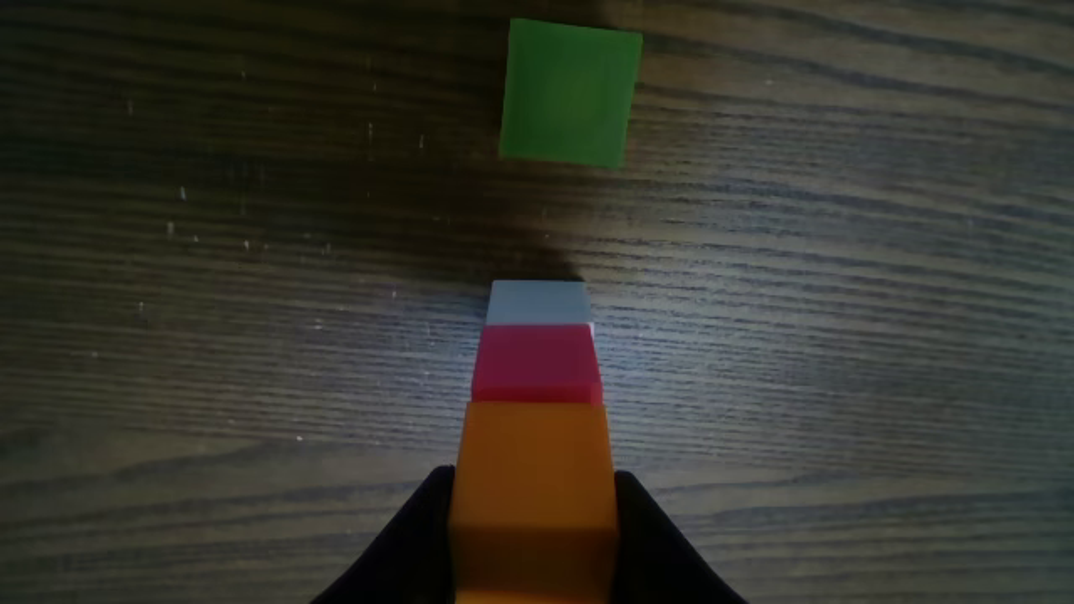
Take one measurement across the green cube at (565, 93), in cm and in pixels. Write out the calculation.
Physical span ≈ 2.5 cm
Edge pixels: (506, 87), (631, 100)
Span in the image = sqrt((631 - 506)^2 + (100 - 87)^2) = 126 px
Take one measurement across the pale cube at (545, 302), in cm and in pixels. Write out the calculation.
Physical span ≈ 2.6 cm
Edge pixels: (489, 302), (589, 302)
Span in the image = 589 - 489 = 100 px
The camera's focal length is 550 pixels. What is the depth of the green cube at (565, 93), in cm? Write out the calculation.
Depth = focal length * physical span / span in the image = 550 * 2.5 / 126 = 10.9 cm
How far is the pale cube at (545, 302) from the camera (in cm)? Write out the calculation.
Depth = focal length * physical span / span in the image = 550 * 2.6 / 100 = 14.3 cm
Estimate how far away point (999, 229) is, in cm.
14.5
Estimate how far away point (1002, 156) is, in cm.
13.8
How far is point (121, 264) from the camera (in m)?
0.15
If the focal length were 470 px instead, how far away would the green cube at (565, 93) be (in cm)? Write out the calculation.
Depth = focal length * physical span / span in the image = 470 * 2.5 / 126 = 9.3 cm
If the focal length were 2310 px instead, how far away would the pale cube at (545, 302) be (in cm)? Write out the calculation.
Depth = focal length * physical span / span in the image = 2310 * 2.6 / 100 = 60.1 cm
